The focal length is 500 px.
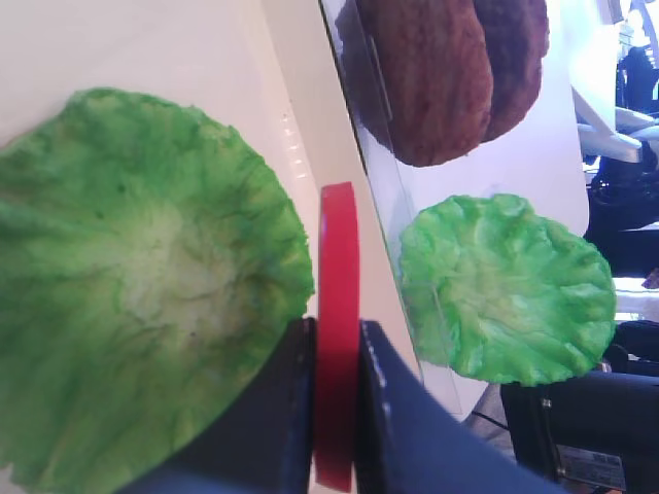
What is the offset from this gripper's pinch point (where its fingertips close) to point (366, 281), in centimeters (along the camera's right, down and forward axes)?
(1.7, 0.1, 13.3)

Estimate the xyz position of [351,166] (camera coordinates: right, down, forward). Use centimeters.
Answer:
(1.0, -2.7, 23.3)

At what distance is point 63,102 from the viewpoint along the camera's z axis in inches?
6.18

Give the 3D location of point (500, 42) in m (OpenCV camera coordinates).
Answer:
(0.074, -0.079, 0.222)

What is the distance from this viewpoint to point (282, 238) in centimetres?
19.1

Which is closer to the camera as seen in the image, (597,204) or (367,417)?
(367,417)

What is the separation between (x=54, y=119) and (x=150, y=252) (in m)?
0.045

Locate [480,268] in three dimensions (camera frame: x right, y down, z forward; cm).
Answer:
(8.2, 2.4, 27.8)

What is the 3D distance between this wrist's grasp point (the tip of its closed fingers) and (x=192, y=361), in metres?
0.061

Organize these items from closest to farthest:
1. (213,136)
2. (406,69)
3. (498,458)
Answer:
(498,458), (213,136), (406,69)

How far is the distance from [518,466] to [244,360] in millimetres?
125

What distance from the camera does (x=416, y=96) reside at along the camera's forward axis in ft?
0.721

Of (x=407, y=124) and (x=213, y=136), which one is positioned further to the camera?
(x=407, y=124)

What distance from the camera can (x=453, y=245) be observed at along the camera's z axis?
0.282m

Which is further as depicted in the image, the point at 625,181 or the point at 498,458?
the point at 625,181

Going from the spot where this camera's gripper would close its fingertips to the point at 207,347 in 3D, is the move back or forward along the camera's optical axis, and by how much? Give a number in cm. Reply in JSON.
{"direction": "forward", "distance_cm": 4.3}

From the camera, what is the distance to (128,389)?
144 mm

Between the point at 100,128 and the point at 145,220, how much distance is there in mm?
29

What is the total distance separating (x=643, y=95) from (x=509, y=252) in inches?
92.22

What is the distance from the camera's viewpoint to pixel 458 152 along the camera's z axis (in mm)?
217

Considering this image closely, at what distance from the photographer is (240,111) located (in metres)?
0.210

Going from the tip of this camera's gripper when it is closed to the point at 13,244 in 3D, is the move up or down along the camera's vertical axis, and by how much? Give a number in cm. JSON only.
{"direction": "up", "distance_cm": 2.3}

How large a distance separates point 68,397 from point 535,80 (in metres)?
0.213

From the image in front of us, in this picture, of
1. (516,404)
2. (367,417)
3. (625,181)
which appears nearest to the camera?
(367,417)

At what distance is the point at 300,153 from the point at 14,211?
13.2 cm

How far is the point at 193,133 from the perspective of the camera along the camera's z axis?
0.163m

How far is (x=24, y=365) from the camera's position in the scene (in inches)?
4.93
